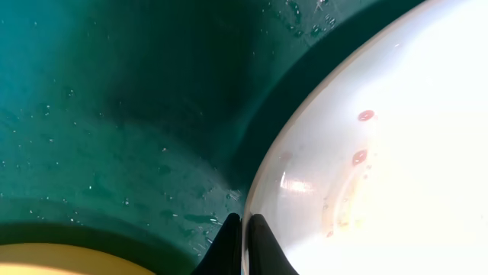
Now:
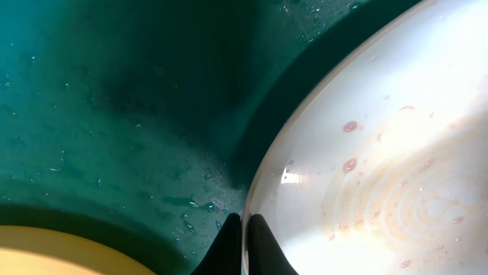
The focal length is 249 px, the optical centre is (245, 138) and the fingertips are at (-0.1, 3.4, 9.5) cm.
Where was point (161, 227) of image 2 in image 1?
[183, 243]
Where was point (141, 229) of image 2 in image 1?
[164, 245]
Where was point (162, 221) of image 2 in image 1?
[184, 238]
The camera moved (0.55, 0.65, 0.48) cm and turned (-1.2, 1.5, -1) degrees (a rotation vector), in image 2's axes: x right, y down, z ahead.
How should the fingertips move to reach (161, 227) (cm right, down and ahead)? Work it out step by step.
Match in image 1: (183, 243)
Lens distortion: small
With the camera's turn undone = (183, 243) rotated by (1.2, -1.5, 1) degrees = (175, 236)
Parallax in x = 175 - 161 = 14 px
Pixels from centre = 175 - 245 = -70 px
Depth = (focal length * move right - pixels from centre * move ahead) / parallax = (249 * 0.55 - (-70) * 0.48) / 14 = (136.95 - (-33.6)) / 14 = 170.55 / 14 = 12.2 cm
Right of the camera = (x - centre x) * depth / focal length = (161 - 245) * 12.2 / 249 = -4.1 cm
Down from the camera = (y - centre y) * depth / focal length = (227 - 138) * 12.2 / 249 = 4.4 cm
Offset = (right, down, depth) - fingertips = (-4.1, 4.4, 12.2) - (-0.1, 3.4, 9.5) = (-4.0, 1.0, 2.7) cm
Would closing now pinch that exact spot? no
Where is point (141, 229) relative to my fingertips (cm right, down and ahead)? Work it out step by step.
Match in image 1: (164, 245)
Lens distortion: small
With the camera's turn undone = (164, 245) rotated by (1.2, -1.5, 1) degrees = (156, 238)
Parallax in x = 156 - 141 = 15 px
Pixels from centre = 156 - 245 = -89 px
Depth = (focal length * move right - pixels from centre * move ahead) / parallax = (249 * 0.55 - (-89) * 0.48) / 15 = (136.95 - (-42.72)) / 15 = 179.67 / 15 = 12.0 cm
Right of the camera = (x - centre x) * depth / focal length = (141 - 245) * 12.0 / 249 = -5.0 cm
Down from the camera = (y - centre y) * depth / focal length = (229 - 138) * 12.0 / 249 = 4.4 cm
Offset = (right, down, depth) - fingertips = (-5.0, 4.4, 12.0) - (-0.1, 3.4, 9.5) = (-4.9, 1.0, 2.5) cm
Would closing now pinch that exact spot? no
